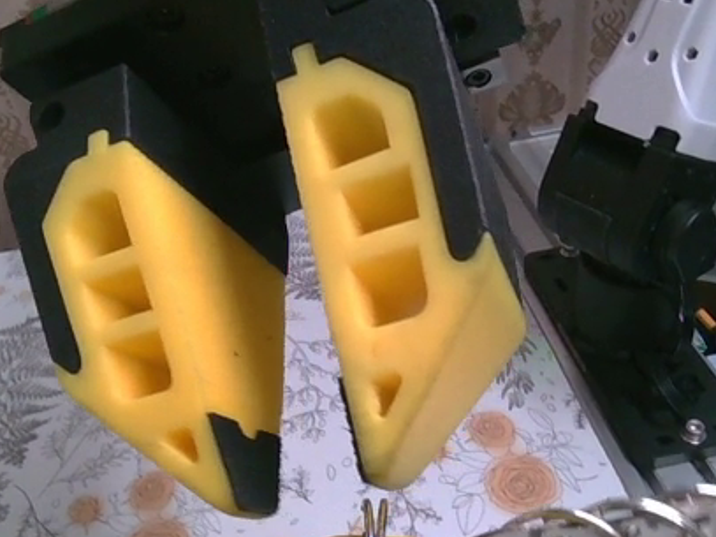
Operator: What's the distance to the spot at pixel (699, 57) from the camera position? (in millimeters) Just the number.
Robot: 324
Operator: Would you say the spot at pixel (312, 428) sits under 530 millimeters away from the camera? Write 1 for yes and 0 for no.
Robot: 1
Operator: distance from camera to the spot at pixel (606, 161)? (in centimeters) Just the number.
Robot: 35.4
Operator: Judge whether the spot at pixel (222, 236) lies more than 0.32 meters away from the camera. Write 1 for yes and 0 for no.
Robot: 0
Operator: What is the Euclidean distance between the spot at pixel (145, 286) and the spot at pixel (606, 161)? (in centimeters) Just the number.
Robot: 29.7
